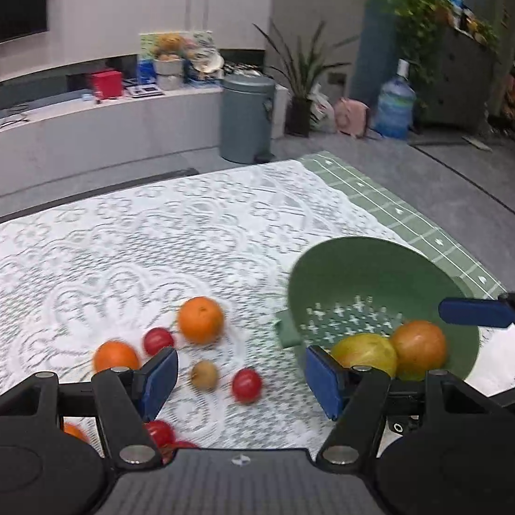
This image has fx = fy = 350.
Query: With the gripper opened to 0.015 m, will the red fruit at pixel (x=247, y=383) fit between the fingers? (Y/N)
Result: N.
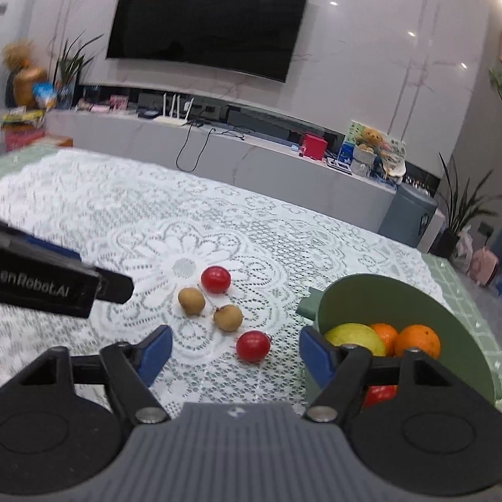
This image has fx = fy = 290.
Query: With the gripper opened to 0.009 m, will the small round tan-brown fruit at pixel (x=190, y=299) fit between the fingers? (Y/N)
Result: N.
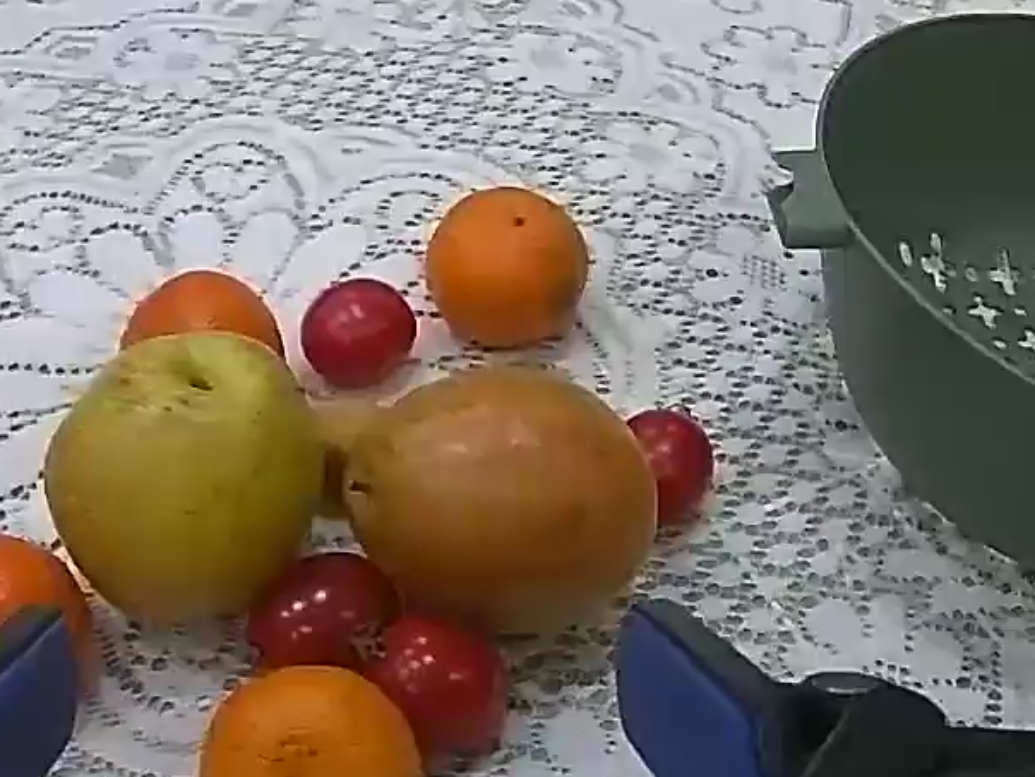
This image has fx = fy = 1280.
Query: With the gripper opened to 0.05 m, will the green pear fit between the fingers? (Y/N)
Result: N.
